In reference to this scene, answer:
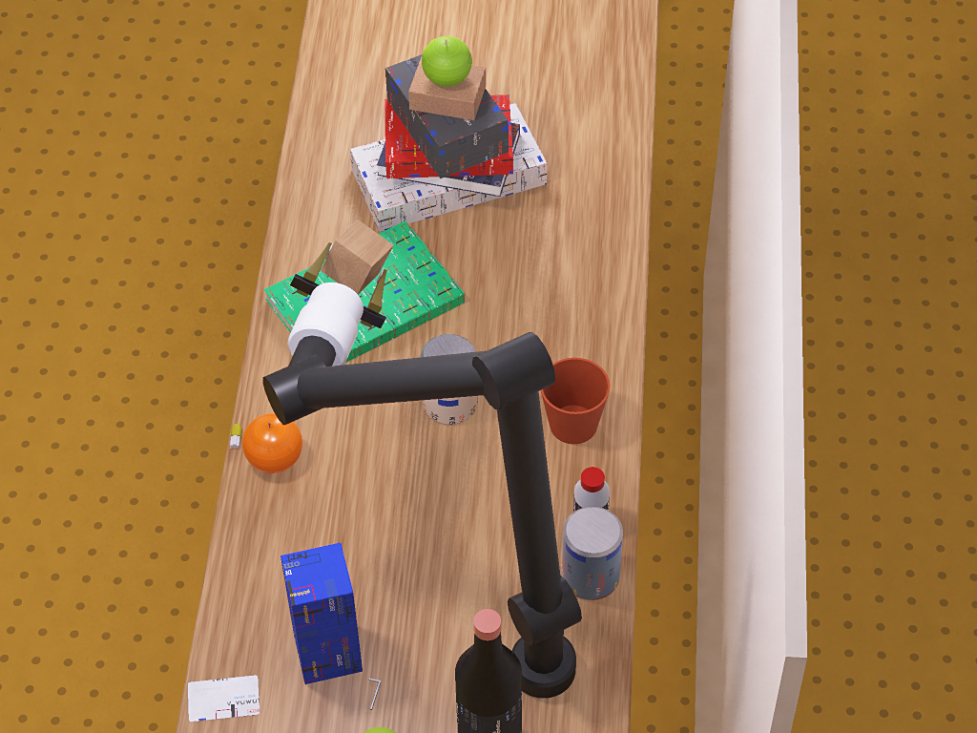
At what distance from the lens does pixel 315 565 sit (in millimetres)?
2492

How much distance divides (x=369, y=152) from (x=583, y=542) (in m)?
0.764

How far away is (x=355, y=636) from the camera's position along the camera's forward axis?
8.364 feet

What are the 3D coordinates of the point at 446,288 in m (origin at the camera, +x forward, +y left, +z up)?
(2.956, 0.059, 0.108)

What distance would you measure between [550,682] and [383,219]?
0.780 metres

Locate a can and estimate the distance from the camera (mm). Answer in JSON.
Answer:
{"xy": [592, 553], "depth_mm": 2593}

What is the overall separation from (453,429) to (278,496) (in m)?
0.251

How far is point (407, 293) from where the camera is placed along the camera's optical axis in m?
2.952

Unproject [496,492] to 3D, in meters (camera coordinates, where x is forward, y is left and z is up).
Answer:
(2.778, -0.011, -0.165)

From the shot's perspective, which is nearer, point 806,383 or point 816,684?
point 816,684

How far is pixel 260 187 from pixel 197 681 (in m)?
1.782

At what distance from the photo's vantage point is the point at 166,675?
11.743 feet

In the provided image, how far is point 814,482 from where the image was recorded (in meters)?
3.798

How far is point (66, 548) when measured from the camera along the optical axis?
3732 mm

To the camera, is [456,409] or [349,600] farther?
[456,409]

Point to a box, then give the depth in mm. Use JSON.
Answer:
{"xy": [449, 96], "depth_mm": 2920}

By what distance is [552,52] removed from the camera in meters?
3.260

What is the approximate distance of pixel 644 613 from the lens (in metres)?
3.641

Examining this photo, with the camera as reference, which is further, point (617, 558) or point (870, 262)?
point (870, 262)
